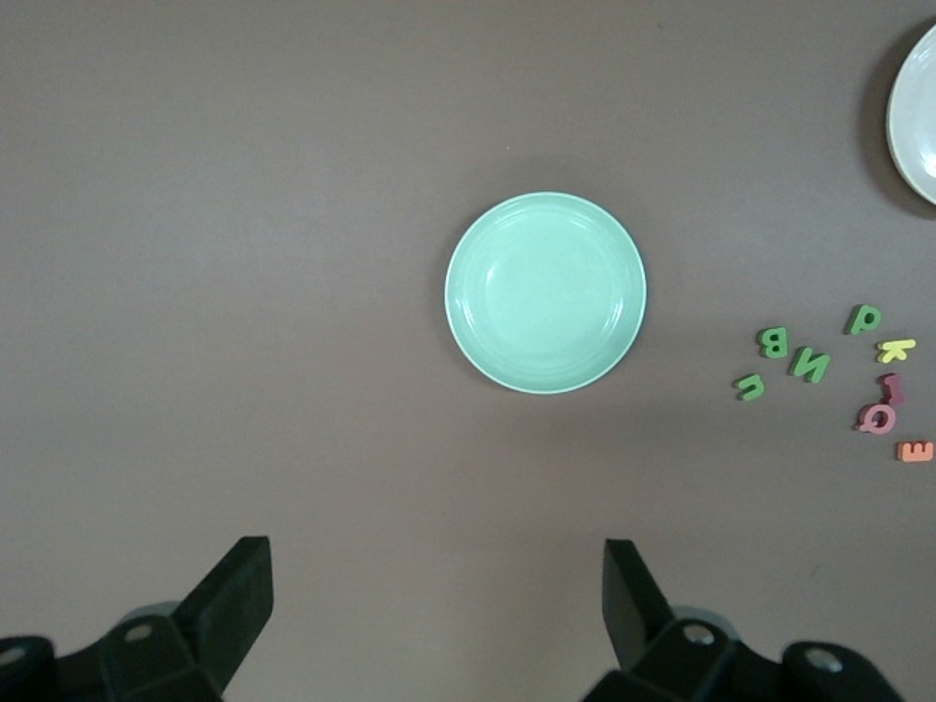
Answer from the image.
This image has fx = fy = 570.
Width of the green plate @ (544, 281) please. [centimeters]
20.0
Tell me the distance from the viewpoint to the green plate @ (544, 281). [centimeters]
58.3
